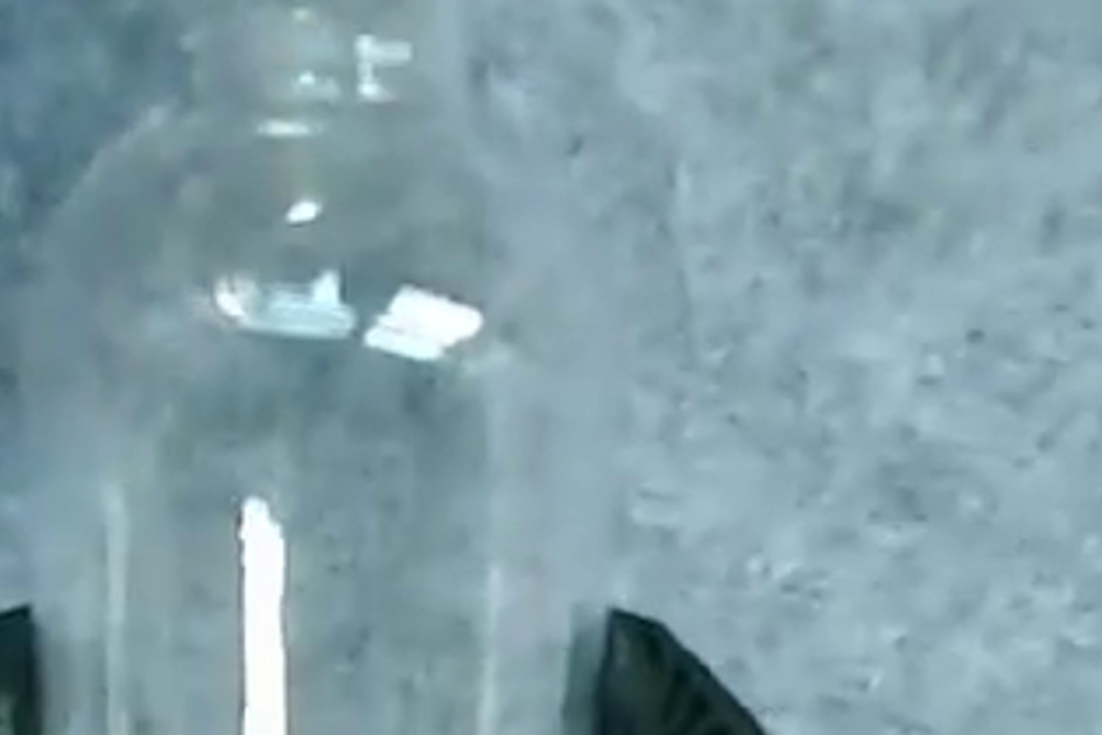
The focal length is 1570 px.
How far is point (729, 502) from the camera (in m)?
0.13
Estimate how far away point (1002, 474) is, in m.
0.13
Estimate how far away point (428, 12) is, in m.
0.12
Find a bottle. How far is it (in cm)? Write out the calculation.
Pixel: (323, 502)
Endpoints: (33, 530), (603, 540)
Span in the image = sqrt((603 - 33)^2 + (540 - 530)^2) = 570 px
Real span ≈ 4.7 cm
Depth = focal length * real span / span in the image = 1570 * 4.7 / 570 = 12.9 cm
